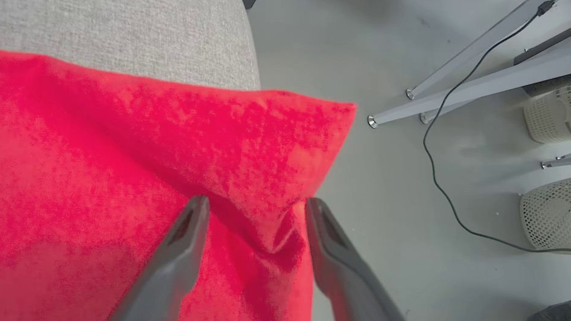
the surface at <84, 58> observed depth:
157 mm
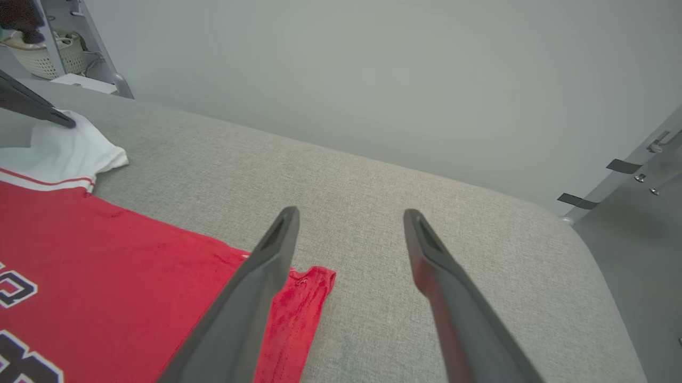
the plain pale wall at <346, 80> observed depth:
504 mm
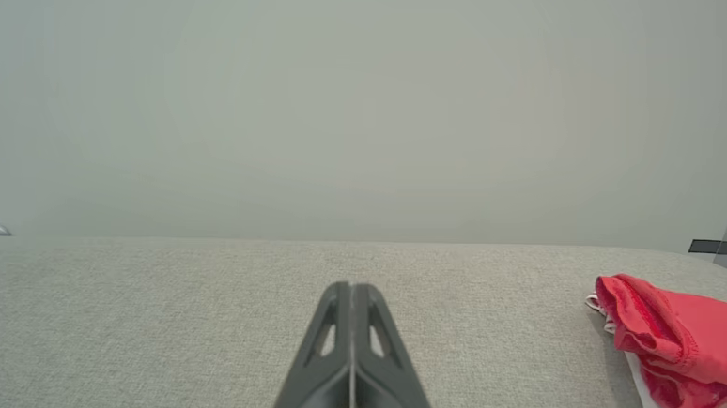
the surface at <374, 109> observed depth:
643 mm
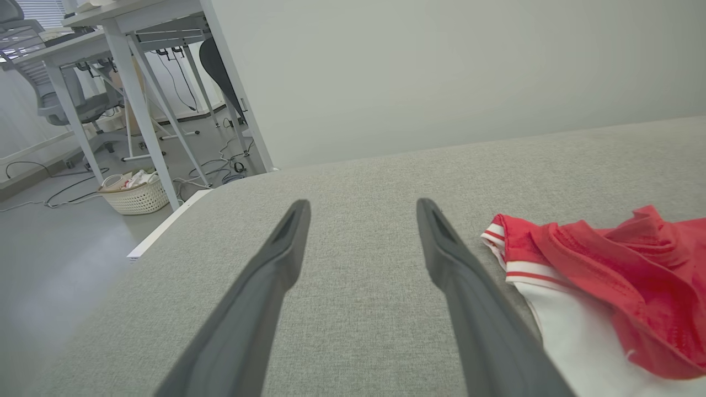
the garment at <606, 275> observed depth:
159 mm
